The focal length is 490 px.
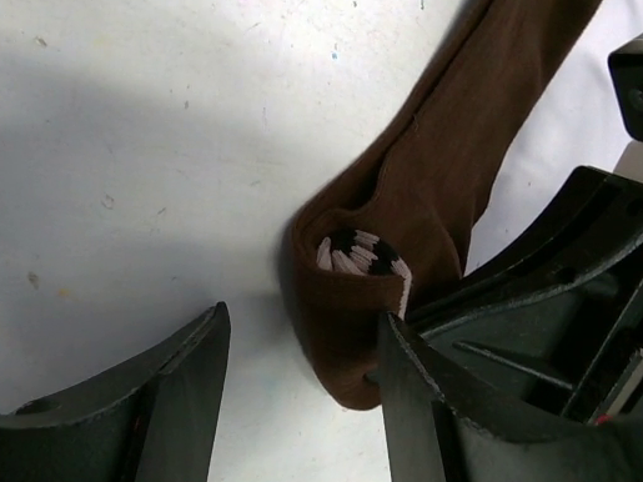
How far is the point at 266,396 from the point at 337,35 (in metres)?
0.127

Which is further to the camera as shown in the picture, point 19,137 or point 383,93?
point 383,93

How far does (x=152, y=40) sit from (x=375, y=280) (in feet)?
0.288

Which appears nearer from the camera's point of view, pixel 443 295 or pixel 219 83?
pixel 219 83

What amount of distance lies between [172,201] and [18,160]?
0.123 feet

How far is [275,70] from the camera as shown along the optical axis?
141 mm

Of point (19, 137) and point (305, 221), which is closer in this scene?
point (19, 137)

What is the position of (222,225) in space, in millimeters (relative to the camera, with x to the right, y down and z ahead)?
(-29, -4, 144)

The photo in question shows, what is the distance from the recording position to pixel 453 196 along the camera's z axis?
0.710 feet

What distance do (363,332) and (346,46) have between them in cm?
9.2

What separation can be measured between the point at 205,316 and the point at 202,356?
0.018m

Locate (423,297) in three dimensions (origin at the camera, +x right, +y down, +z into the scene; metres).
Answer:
(0.043, 0.024, 0.203)

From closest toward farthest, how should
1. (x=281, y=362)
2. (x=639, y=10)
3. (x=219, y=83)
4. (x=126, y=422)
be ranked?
(x=126, y=422) → (x=219, y=83) → (x=281, y=362) → (x=639, y=10)

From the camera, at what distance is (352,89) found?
166 millimetres

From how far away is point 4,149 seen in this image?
0.100m

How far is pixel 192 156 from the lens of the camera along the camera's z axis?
13.1cm

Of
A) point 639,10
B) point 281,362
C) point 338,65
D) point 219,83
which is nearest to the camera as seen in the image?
point 219,83

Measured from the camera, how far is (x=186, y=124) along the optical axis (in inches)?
5.00

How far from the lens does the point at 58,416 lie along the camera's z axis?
0.218 feet

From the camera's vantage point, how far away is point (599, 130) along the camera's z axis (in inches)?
13.89

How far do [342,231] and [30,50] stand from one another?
0.104 m

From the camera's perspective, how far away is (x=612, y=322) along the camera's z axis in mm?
172

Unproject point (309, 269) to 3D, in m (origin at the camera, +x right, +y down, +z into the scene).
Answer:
(-0.004, 0.009, 0.151)
